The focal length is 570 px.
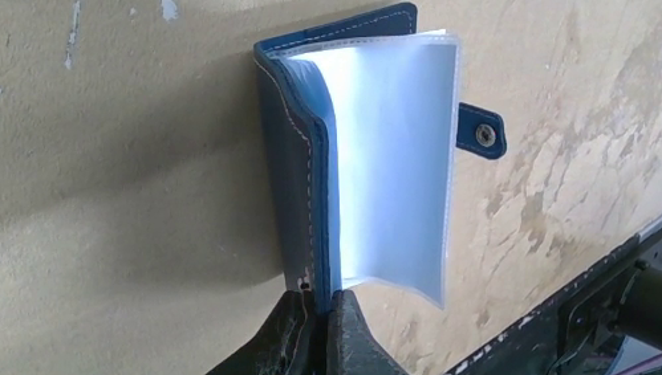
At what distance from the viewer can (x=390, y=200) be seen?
0.668ft

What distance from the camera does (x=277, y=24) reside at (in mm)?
199

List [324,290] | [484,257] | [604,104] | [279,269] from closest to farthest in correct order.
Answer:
[324,290]
[279,269]
[484,257]
[604,104]

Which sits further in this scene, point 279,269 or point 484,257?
point 484,257

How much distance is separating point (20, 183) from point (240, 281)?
0.290 ft

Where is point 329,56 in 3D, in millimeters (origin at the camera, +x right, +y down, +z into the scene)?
(0, -43, 188)

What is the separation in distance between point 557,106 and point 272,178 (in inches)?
8.14

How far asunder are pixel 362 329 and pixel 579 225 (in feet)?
1.136

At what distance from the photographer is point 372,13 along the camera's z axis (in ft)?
0.712

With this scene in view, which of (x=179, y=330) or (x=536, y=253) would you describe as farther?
(x=536, y=253)

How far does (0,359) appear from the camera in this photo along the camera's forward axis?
17.1 cm

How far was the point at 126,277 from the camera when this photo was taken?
0.624 feet

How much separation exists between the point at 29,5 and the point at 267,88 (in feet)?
0.232

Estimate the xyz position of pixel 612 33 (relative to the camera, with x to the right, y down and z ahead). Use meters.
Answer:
(0.178, -0.097, 0.355)

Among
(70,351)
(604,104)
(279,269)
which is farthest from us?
(604,104)

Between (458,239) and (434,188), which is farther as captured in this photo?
(458,239)

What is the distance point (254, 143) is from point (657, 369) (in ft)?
1.392

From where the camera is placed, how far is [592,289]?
17.22 inches

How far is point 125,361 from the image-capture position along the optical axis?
0.199 meters

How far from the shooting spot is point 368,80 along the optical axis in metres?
0.194

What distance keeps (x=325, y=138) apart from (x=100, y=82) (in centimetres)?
8.2

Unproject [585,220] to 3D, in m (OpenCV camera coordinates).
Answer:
(0.190, 0.025, 0.414)

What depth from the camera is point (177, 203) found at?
0.638ft
